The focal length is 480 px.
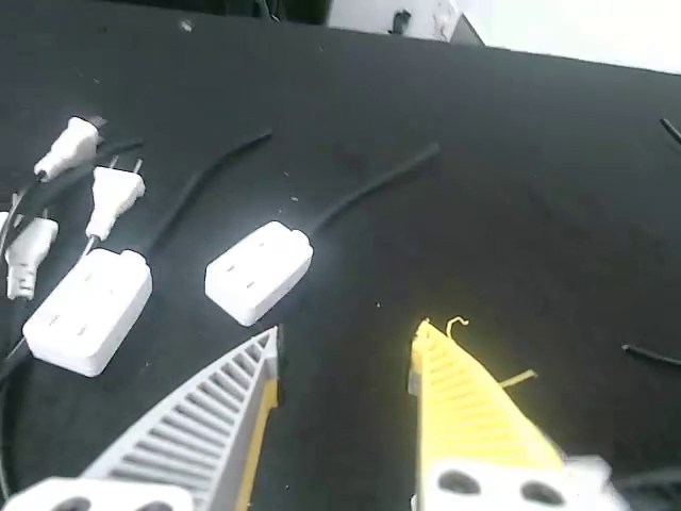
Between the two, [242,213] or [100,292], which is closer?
[100,292]

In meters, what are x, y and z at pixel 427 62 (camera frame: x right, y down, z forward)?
(0.083, -0.158, 0.408)

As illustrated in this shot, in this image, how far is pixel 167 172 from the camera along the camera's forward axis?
0.275 meters

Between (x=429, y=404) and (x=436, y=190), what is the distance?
237 mm

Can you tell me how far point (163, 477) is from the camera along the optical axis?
0.253ft

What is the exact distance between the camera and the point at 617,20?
2.635 feet

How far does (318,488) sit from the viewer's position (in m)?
0.191

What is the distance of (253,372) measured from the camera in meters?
0.107

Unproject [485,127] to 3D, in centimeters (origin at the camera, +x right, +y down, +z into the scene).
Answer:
(11.9, -9.4, 36.7)

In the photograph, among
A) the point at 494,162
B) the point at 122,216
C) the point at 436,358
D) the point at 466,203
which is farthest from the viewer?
the point at 494,162

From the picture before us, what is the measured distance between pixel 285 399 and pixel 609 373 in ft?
0.557

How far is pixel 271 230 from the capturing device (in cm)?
23.9

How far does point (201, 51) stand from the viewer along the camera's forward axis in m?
0.355

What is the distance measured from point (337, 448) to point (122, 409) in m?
0.088

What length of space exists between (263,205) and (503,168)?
17.6 cm

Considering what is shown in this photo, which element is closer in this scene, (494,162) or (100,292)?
(100,292)

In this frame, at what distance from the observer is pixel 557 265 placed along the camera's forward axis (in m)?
0.293
